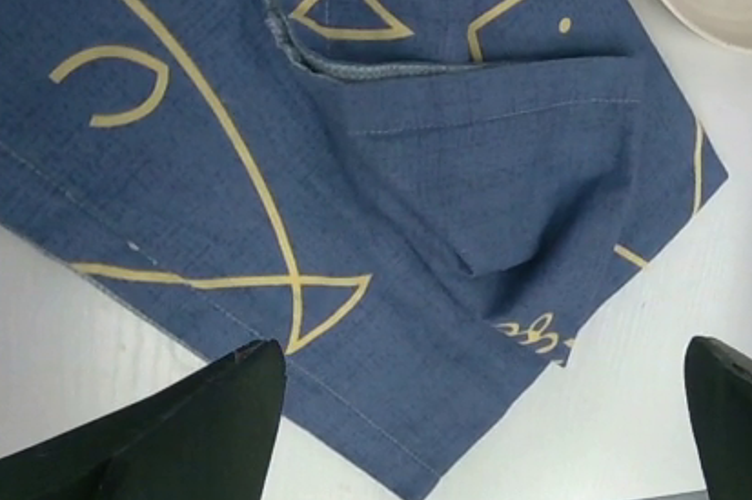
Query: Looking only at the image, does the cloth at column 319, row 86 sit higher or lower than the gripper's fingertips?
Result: In the image, the cloth at column 319, row 86 appears higher than the gripper's fingertips.
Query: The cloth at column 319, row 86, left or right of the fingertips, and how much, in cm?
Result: Roughly 5.8cm left.
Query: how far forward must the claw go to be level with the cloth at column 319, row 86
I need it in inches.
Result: 5.0in forward.
